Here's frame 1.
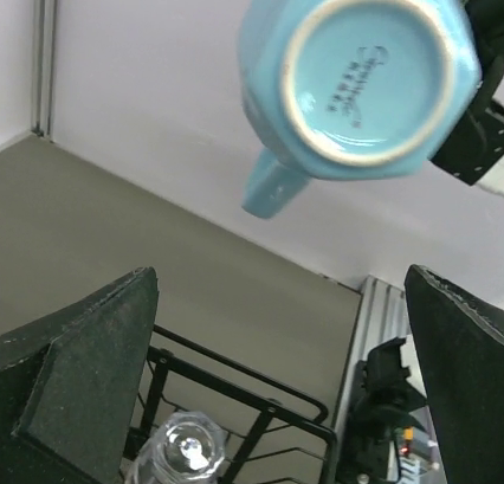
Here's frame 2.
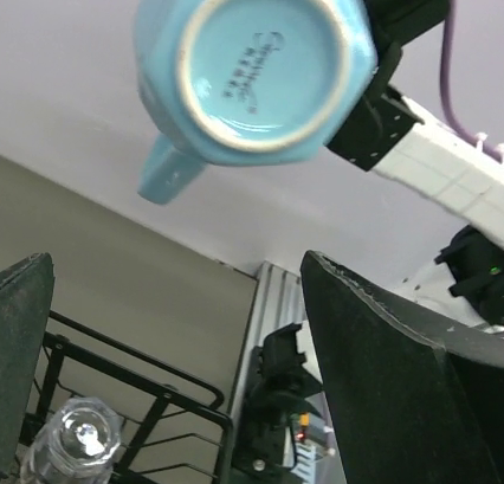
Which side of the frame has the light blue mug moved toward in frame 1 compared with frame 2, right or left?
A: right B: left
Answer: A: right
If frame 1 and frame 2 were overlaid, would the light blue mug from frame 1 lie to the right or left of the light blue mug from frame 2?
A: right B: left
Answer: A: right
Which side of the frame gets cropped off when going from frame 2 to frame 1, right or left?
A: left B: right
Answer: B: right
